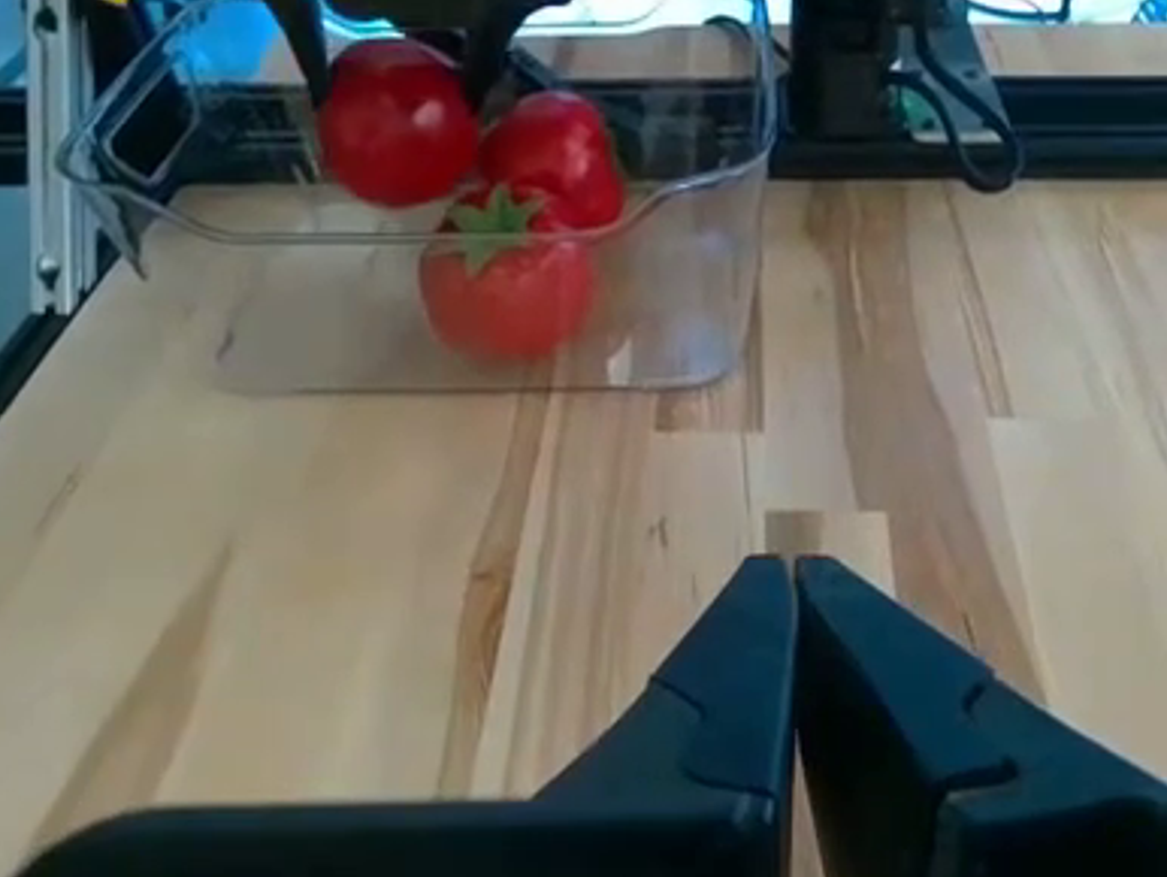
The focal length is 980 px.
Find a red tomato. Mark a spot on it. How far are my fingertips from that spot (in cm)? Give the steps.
Where the fingertips would meet: pixel (808, 597), depth ≈ 10.9 cm
Red tomato: pixel (397, 119), depth ≈ 37.1 cm
Forward = object depth - fingertip depth = 37.1 - 10.9 = 26.2 cm
Right of the fingertips ≈ -13.0 cm
Down from the fingertips ≈ -13.7 cm
Total distance = √(forward² + right² + down²) = √(26.2² + (-13.0)² + (-13.7)²) = 32.3 cm
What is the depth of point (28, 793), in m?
0.289
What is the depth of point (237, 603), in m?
0.336
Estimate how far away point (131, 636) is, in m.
0.327
